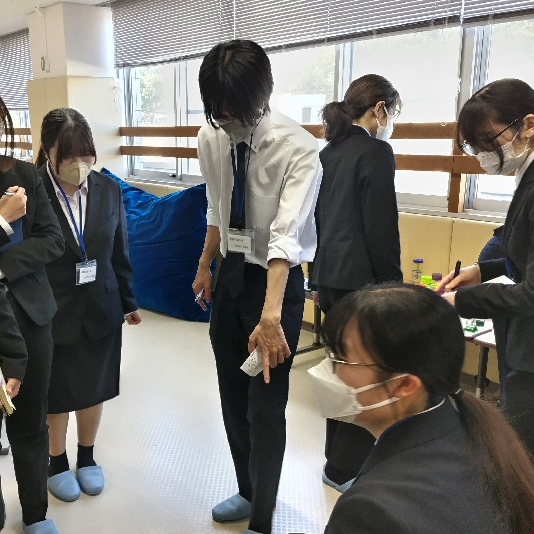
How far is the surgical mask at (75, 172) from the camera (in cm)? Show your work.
Opposite edges: (56, 172), (90, 172)
Actual size ≈ 11.4 cm
Size in the image = 90 − 56 = 34 px
Focal length ≈ 620 px
Distance = focal length × actual size ÷ size in the image = 620 × 11.4 ÷ 34 = 207.9 cm
